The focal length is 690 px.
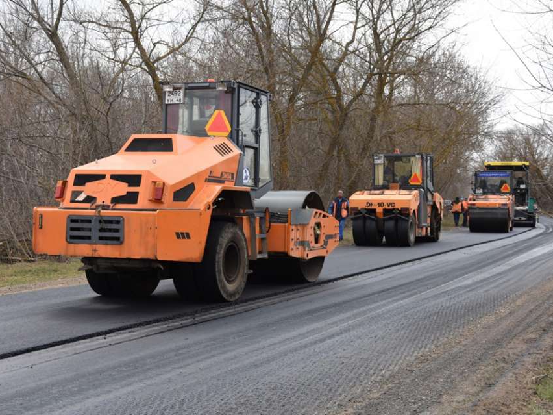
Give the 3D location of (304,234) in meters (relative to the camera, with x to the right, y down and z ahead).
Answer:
(0.41, 0.39, 10.06)

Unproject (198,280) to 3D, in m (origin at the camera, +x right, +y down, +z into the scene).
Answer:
(-0.92, 0.86, 8.19)

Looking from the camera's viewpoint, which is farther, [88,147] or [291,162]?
[291,162]

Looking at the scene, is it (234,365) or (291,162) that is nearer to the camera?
(234,365)

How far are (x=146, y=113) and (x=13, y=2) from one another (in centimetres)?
422

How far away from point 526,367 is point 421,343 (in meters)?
1.13

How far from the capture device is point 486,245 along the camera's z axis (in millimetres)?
19703

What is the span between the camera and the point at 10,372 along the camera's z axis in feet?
17.1

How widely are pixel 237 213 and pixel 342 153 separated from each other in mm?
20546

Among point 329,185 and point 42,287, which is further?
point 329,185

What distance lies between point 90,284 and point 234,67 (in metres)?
14.2

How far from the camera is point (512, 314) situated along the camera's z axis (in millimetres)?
8117

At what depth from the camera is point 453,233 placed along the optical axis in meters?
27.3

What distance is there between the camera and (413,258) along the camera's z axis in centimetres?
1491

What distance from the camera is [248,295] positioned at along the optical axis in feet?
30.4

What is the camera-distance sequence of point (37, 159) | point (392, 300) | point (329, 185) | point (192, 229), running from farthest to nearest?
point (329, 185)
point (37, 159)
point (392, 300)
point (192, 229)

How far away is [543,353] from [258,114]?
17.4 feet

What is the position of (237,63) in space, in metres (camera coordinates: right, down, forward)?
(-1.24, -4.59, 22.22)

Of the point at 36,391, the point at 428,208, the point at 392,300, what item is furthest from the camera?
the point at 428,208

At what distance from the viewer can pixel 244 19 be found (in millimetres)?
22531

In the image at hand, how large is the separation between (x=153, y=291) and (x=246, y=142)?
2394 mm

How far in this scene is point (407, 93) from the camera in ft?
105

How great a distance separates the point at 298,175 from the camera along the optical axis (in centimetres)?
2752
